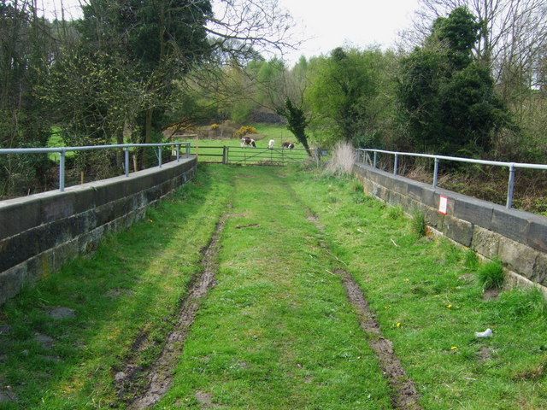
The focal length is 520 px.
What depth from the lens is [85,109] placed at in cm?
1616

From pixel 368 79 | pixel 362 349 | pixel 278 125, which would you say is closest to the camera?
pixel 362 349

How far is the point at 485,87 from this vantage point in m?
14.2

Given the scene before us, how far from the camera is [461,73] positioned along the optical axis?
14.3m

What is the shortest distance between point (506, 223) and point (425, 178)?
18.7 ft

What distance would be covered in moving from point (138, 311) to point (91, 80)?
1238 cm

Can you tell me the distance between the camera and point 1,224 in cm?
475

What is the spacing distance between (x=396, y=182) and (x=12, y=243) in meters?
7.41

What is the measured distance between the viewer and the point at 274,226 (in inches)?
392

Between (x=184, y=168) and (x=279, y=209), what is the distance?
4084mm

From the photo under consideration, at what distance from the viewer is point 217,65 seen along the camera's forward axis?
20250 mm

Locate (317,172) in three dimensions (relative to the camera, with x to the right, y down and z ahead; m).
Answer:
(1.72, -1.25, 20.36)

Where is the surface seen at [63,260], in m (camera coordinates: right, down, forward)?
(-2.45, 0.64, 6.09)

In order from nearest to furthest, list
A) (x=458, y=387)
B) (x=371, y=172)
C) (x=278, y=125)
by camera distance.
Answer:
(x=458, y=387), (x=371, y=172), (x=278, y=125)

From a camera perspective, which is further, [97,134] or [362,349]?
[97,134]

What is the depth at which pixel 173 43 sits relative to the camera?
62.1 ft

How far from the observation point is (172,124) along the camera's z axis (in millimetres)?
23578

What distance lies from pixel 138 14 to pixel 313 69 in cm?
949

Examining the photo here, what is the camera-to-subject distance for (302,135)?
92.2 ft

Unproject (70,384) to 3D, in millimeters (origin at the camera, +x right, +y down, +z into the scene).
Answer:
(-1461, 1295, 3760)

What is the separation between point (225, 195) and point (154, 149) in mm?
4176

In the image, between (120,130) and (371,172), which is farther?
(120,130)

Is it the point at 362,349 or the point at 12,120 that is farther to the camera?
the point at 12,120
